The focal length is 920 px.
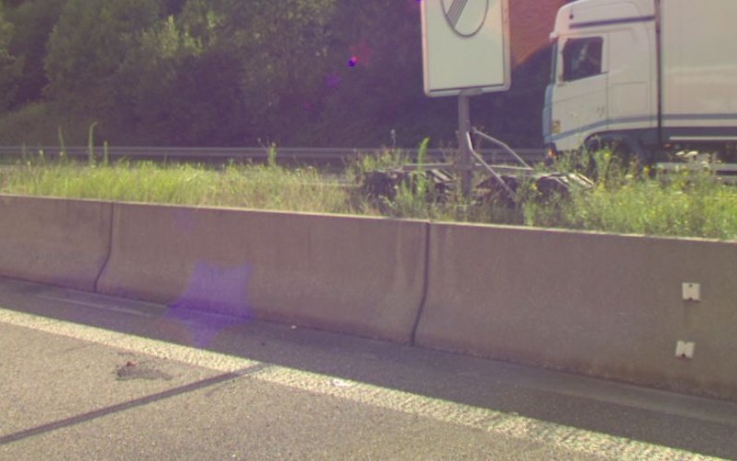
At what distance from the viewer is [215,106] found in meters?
37.4

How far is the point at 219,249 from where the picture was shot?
306 inches

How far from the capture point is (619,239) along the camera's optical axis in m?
5.85

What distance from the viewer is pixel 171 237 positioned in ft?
26.6

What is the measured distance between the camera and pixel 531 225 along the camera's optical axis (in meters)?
6.77

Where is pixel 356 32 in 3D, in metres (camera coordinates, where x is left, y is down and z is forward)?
(0.46, -6.90, 32.55)

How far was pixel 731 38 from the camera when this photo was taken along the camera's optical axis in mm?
16227

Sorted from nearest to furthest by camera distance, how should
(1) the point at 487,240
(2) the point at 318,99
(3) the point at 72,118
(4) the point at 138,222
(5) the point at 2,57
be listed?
1. (1) the point at 487,240
2. (4) the point at 138,222
3. (2) the point at 318,99
4. (3) the point at 72,118
5. (5) the point at 2,57

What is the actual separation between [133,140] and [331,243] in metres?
36.1

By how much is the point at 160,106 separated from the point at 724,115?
26.6 m

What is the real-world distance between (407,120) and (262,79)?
5.84 meters

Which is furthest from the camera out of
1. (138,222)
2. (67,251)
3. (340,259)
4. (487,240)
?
(67,251)

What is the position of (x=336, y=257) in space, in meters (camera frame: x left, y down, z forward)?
(0.26, 0.19, 7.04)

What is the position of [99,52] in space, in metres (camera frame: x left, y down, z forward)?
(13.86, -8.84, 45.36)

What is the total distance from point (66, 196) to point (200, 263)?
2321mm

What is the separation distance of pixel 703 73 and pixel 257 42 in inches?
845

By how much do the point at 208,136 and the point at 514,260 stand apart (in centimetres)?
3143

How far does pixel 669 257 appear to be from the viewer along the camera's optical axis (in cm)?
568

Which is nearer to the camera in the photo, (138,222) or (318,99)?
(138,222)

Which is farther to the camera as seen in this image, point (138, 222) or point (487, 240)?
point (138, 222)

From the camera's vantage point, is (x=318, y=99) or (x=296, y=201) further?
(x=318, y=99)

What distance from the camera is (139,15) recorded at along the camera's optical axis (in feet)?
146

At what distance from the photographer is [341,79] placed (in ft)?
117
